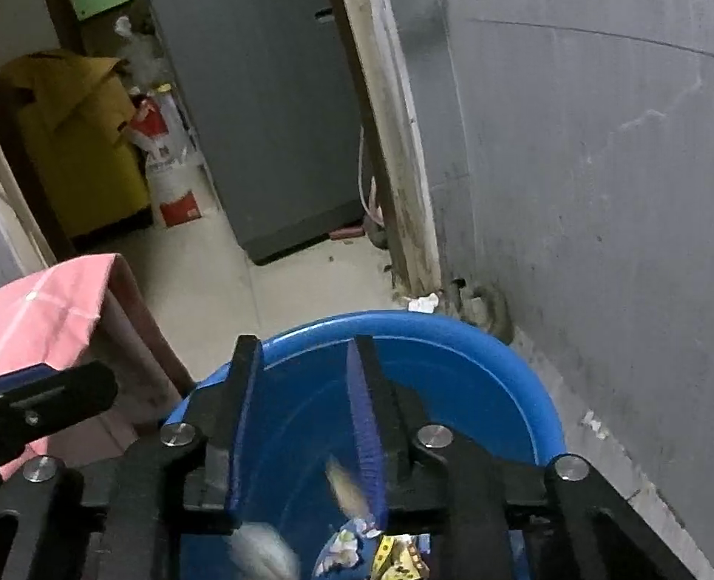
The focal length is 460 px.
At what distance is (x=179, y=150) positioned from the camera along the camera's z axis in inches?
57.97

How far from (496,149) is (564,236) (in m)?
0.191

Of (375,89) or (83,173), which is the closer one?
(375,89)

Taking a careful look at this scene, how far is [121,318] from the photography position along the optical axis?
0.400 metres

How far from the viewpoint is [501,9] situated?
50.7 cm

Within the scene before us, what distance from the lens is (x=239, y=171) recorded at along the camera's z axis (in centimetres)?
106.0

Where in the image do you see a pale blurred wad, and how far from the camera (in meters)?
(264, 559), 0.357 meters

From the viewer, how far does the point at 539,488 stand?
7.6 cm

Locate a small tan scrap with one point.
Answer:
[346, 483]

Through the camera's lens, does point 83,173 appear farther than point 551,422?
Yes

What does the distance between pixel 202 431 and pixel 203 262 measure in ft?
4.365

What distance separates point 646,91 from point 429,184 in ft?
1.645

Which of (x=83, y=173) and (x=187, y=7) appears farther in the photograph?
(x=83, y=173)

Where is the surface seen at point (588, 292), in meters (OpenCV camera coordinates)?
(0.335, 0.013, 0.596)

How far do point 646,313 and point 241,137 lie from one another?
0.922 meters

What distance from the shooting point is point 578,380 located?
693 millimetres

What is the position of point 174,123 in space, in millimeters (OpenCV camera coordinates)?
(-645, -587, 1441)

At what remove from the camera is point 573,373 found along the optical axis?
70.8 cm

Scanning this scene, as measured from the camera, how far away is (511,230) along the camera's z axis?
75.7 cm
